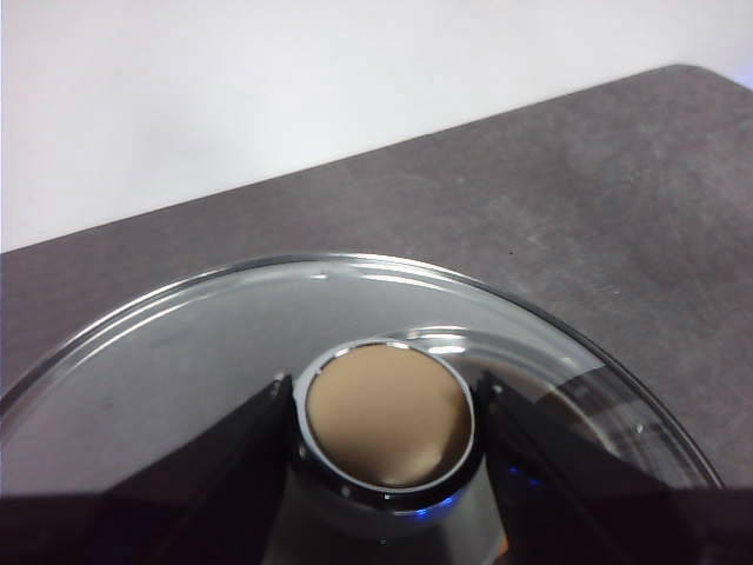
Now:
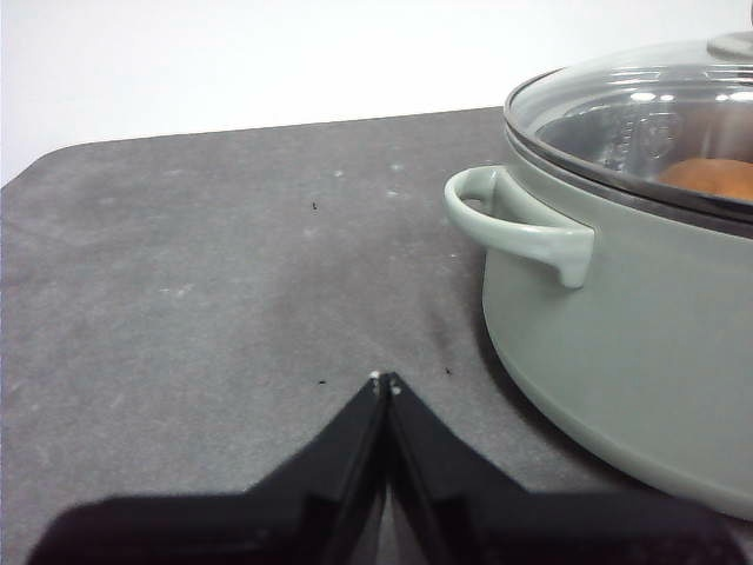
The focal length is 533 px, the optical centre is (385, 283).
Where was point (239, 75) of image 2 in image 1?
out of view
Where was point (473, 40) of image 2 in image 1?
[247, 127]
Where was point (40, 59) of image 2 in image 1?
out of view
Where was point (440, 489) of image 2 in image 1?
on the gripper
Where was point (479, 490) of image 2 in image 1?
on the gripper
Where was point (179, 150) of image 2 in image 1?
out of view
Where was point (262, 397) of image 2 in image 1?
out of view
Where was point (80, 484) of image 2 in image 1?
out of view
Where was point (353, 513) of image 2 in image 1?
on the gripper
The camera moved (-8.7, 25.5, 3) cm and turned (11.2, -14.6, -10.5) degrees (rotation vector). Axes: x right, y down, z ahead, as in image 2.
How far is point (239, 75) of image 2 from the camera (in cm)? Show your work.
In image 1: out of view, so can't triangulate
Estimated depth ≈ 70.9 cm
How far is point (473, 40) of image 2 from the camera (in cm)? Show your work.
In image 1: (247, 127)
Lens distortion: small
Corrected for the turn = (247, 127) rotated by (-11.2, 14.6, 10.5) degrees = (407, 229)
Parallax in y = 229 − 40 = 189 px
Pixels from centre = 229 − 283 = -54 px
Depth = (focal length × move down − pixels from centre × move ahead) / parallax = (533 × 25.5 − (-54) × 3) / 189 = (13591.5 − (-162)) / 189 = 13753.5 / 189 = 72.8 cm
